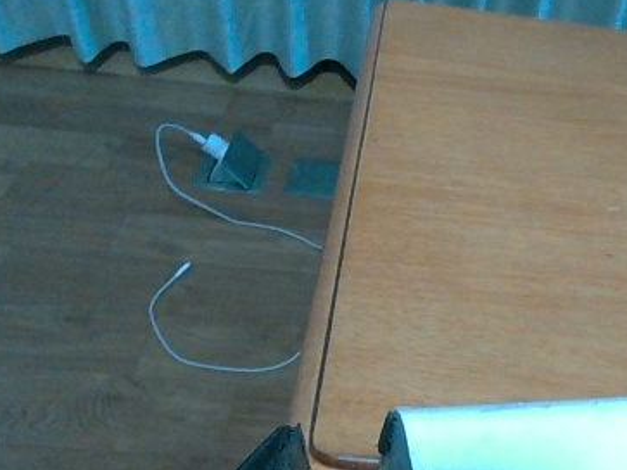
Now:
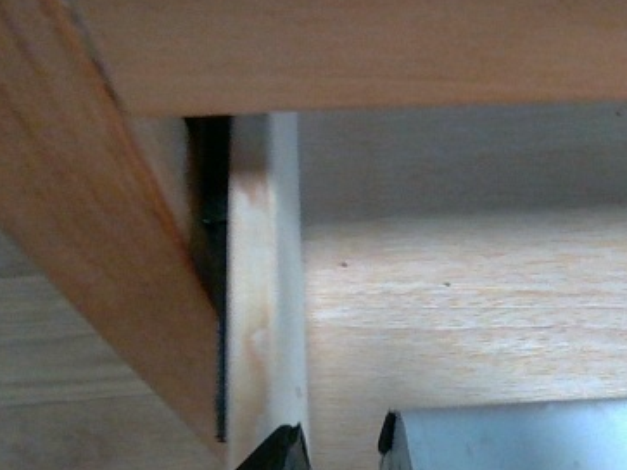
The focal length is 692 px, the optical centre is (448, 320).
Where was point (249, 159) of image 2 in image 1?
out of view
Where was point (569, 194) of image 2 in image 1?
out of view
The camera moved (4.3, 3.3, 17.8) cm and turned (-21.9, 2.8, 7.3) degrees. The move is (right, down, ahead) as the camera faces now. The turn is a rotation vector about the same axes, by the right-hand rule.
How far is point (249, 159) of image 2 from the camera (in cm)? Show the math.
Match in image 1: out of view, so can't triangulate
Depth by eye ~ 16.0 cm
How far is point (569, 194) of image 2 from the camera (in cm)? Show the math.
Match in image 1: out of view, so can't triangulate
Depth by eye ~ 24.5 cm
